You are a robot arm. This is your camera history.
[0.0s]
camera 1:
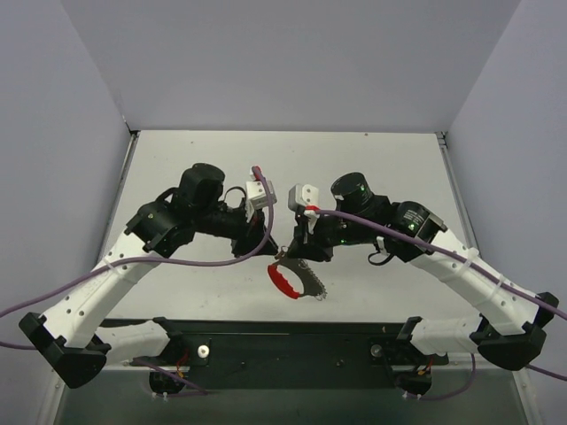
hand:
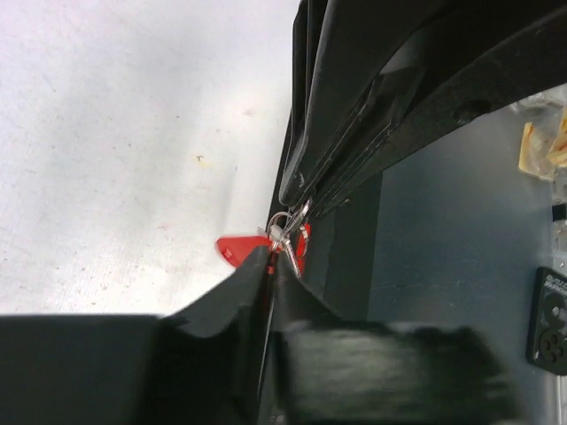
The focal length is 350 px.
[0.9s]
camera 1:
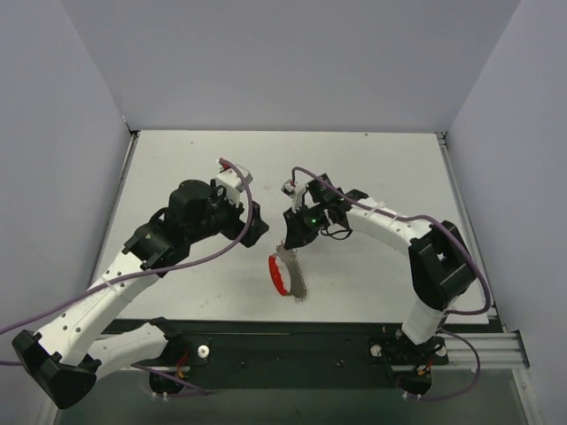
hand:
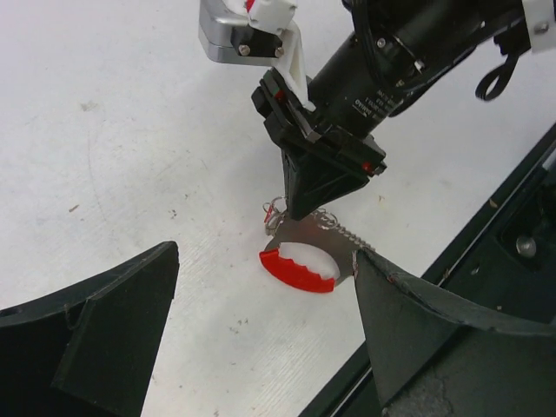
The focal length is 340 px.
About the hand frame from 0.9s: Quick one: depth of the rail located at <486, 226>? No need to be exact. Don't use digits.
Forty-seven centimetres
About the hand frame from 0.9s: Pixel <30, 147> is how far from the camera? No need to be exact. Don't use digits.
Forty centimetres
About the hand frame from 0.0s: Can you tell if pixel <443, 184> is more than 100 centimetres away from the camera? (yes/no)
No
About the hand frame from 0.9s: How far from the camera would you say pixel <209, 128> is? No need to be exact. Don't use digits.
Forty-four centimetres
